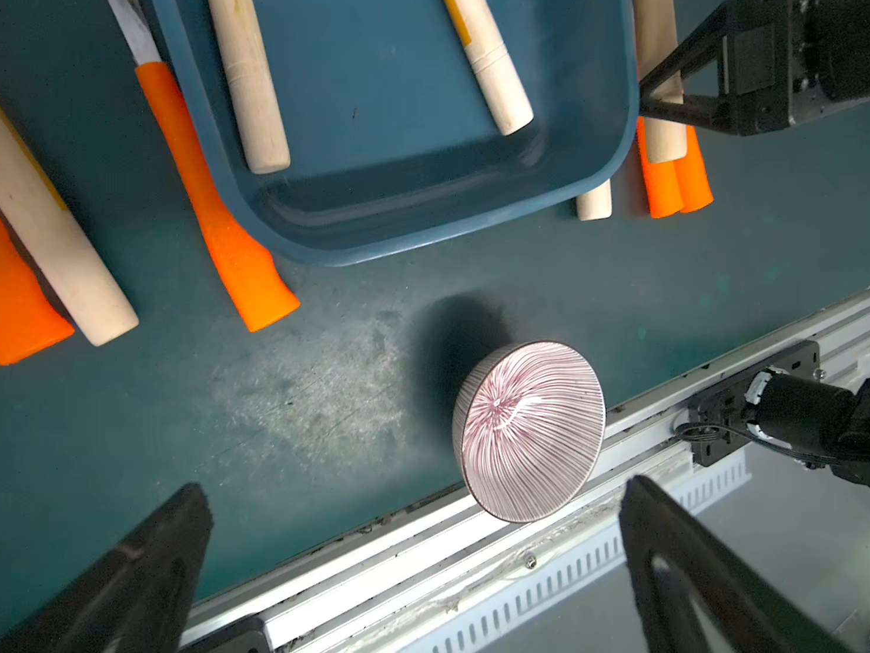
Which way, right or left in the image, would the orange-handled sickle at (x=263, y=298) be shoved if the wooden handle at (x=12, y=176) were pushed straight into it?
right

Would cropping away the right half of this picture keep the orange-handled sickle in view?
yes

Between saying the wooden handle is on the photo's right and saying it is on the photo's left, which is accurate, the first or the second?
the second

